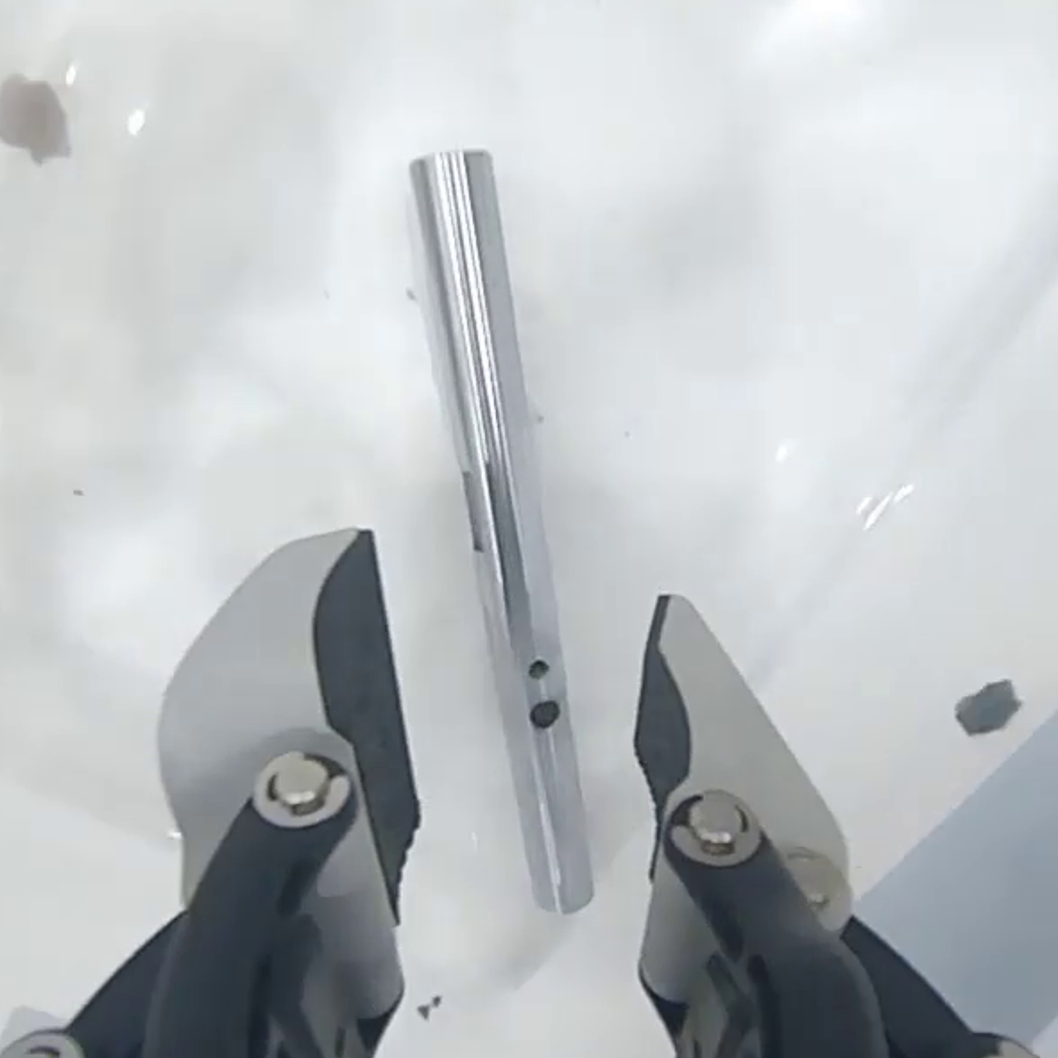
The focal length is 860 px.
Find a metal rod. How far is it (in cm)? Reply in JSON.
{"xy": [496, 507], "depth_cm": 17.6}
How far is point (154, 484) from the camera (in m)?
0.166
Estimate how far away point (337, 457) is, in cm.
17.0
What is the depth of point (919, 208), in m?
0.168
